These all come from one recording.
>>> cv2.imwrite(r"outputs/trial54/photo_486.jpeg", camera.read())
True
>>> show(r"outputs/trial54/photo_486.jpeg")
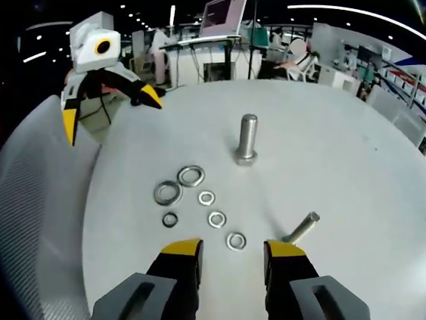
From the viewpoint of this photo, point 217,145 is 244 millimeters away.
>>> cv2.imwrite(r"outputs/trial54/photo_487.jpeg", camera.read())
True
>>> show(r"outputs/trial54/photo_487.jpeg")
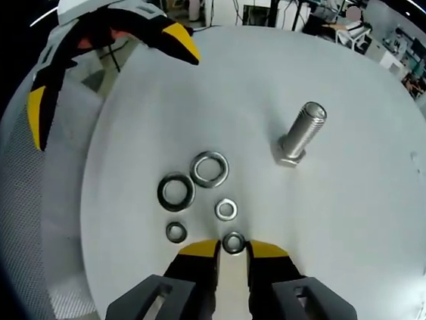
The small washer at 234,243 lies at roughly 115 millimeters from the camera.
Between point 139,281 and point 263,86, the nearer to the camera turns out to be point 139,281.
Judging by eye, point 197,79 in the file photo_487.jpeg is 204 millimeters from the camera.
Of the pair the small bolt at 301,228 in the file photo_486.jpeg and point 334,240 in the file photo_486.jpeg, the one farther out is point 334,240 in the file photo_486.jpeg.
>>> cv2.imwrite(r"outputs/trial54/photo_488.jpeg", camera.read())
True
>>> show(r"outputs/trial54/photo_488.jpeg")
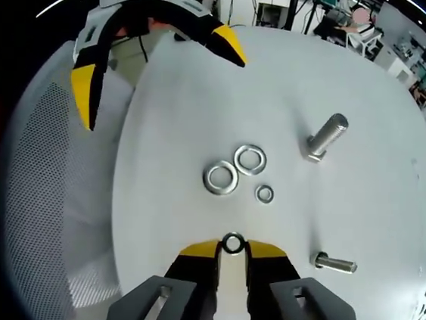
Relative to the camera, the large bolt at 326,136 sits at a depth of 124 millimeters.
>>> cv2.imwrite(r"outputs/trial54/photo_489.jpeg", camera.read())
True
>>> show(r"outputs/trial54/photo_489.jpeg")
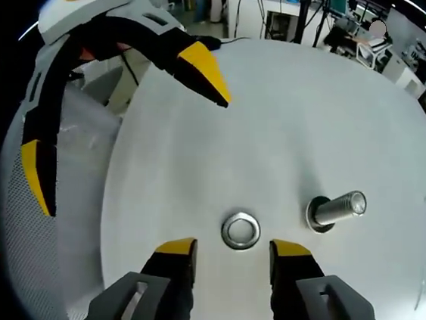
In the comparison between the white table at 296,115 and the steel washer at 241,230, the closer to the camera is the steel washer.
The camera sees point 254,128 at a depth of 173 millimeters.
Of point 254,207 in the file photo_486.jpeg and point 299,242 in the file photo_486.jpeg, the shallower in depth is point 299,242 in the file photo_486.jpeg.
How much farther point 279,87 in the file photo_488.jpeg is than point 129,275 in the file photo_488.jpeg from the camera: 84 millimeters.
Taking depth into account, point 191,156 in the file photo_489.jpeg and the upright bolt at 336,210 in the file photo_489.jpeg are 139 millimeters apart.
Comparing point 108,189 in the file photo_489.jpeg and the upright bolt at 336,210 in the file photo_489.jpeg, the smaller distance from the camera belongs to the upright bolt at 336,210 in the file photo_489.jpeg.
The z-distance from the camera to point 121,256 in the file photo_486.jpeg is 123 millimeters.
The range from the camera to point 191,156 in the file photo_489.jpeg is 164 millimeters.
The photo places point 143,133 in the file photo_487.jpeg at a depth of 170 millimeters.
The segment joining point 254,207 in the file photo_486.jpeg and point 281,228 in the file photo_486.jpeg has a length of 37 millimeters.
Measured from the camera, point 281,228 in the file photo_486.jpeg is 141 millimeters away.
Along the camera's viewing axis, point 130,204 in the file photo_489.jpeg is 148 millimeters out.
